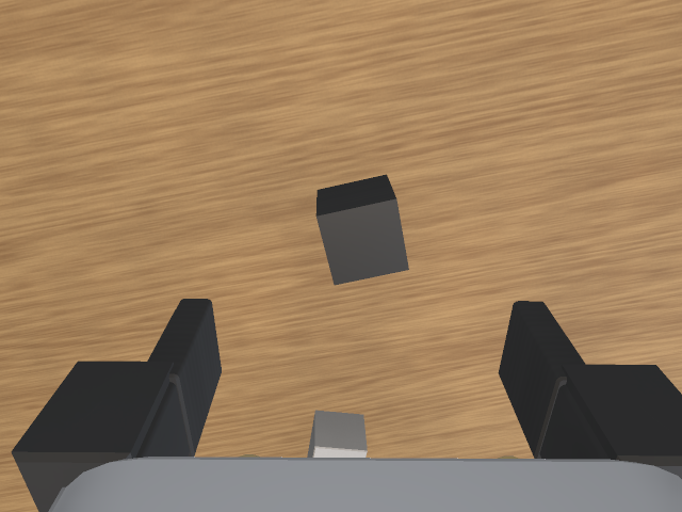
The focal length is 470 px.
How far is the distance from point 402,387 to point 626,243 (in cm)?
11.9

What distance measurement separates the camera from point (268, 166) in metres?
0.181

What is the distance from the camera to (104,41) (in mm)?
159

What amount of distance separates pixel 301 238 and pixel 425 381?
0.097 m

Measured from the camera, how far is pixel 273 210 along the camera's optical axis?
0.189 metres

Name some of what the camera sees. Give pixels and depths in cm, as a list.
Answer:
- block [338,435]: 22.4 cm
- cube [361,229]: 16.3 cm

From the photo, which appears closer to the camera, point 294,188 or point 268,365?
point 294,188

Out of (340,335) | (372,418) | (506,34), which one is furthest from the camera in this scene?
(372,418)

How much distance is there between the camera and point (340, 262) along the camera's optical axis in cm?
16.9

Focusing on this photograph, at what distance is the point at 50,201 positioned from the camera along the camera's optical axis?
184 mm

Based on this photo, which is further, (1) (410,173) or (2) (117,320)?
(2) (117,320)

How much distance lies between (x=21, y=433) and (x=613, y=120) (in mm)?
303

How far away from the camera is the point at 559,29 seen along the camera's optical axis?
0.534ft

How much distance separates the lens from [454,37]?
0.163m

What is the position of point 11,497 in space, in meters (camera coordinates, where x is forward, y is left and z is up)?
(0.258, 0.180, -0.132)

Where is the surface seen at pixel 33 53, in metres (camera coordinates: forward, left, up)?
(0.160, 0.104, 0.068)

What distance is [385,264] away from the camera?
170mm

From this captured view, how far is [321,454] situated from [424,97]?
0.161 meters
